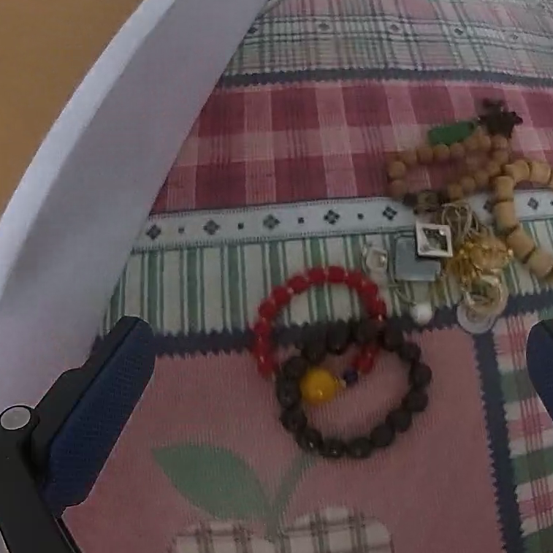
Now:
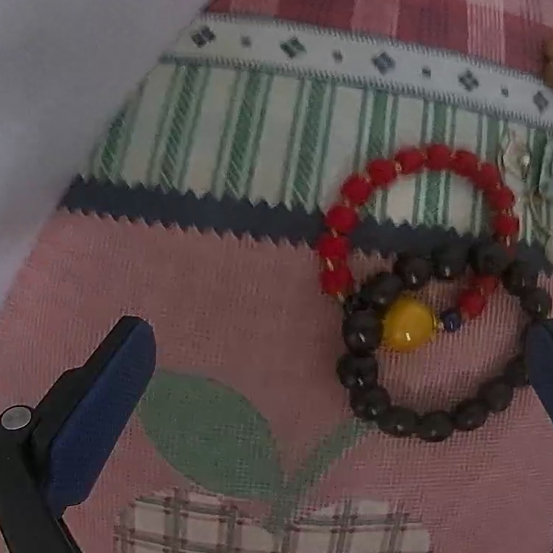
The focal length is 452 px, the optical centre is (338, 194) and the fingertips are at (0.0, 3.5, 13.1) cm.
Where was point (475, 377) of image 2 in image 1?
[381, 410]
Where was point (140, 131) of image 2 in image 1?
[130, 300]
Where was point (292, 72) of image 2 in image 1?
[214, 244]
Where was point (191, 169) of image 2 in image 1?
[166, 318]
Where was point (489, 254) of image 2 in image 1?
[364, 330]
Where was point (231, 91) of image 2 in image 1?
[179, 264]
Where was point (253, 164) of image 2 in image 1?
[203, 307]
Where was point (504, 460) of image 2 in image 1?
[424, 464]
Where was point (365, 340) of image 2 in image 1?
[291, 399]
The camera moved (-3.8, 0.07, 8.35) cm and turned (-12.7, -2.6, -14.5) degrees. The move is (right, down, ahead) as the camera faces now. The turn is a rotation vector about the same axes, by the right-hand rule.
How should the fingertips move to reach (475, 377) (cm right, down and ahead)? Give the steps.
In image 1: (381, 410)
Lens distortion: too large to triangulate
Depth by eye ≈ 14.3 cm
Right of the camera ≈ 4.8 cm
Down from the camera ≈ 6.4 cm
From the fingertips = (right, down, depth) - fingertips = (4.8, 6.4, 14.3) - (0.0, 3.5, 13.1) = (4.8, 2.9, 1.2) cm
Between the fingers? no
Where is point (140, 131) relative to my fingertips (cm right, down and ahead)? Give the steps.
In image 1: (130, 300)
Lens distortion: too large to triangulate
Depth by eye ≈ 14.0 cm
Right of the camera ≈ -6.6 cm
Down from the camera ≈ -2.1 cm
From the fingertips = (right, down, depth) - fingertips = (-6.6, -2.1, 14.0) - (0.0, 3.5, 13.1) = (-6.6, -5.6, 0.9) cm
Between the fingers? no
